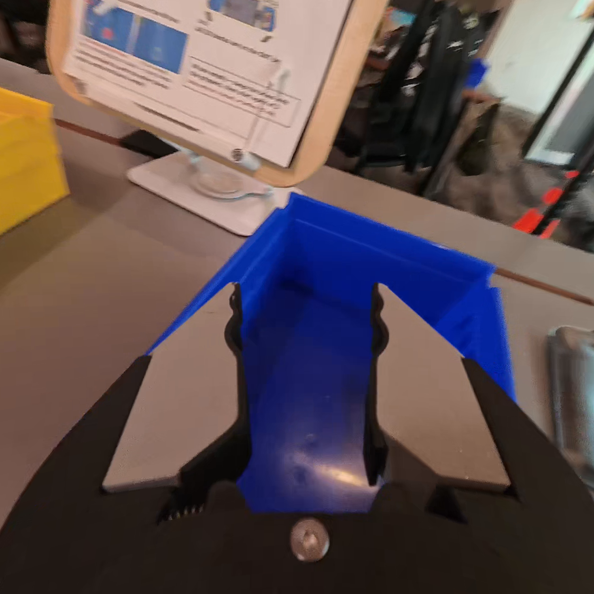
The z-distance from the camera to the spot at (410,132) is 1470 millimetres.
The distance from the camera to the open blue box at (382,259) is 341 millimetres.
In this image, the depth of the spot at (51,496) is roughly 58 millimetres.
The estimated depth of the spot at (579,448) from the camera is 288 millimetres.
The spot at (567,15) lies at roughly 4745 millimetres from the camera.
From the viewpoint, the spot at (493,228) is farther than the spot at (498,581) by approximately 547 millimetres.
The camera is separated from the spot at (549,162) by 652 millimetres.
